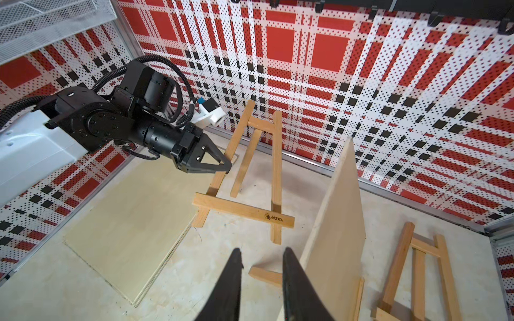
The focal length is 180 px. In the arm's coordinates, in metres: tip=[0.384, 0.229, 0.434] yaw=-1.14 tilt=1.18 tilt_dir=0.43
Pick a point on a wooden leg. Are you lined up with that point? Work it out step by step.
Wooden leg: pixel (256, 137)
Where the gripper would land if it went straight down: (262, 309)
Error right in the image ≈ -0.012 m
Error up in the image ≈ 0.306 m
Image right, in the arm's axes = (cos(yaw), sin(yaw)) = (cos(-1.14), sin(-1.14)) = (0.418, -0.909)
Image up, in the arm's axes = (-sin(yaw), cos(yaw)) = (0.909, 0.418)
Move = error right × image right + error up × image up = -0.012 × (0.418, -0.909) + 0.306 × (0.909, 0.418) = (0.273, 0.139) m
Goal = tip + move = (0.384, 0.229) + (0.273, 0.139) = (0.657, 0.368) m
Distance to move = √(0.273² + 0.139²) = 0.306 m
Lined up (within 0.02 m)? 0.306 ≥ 0.02, so no
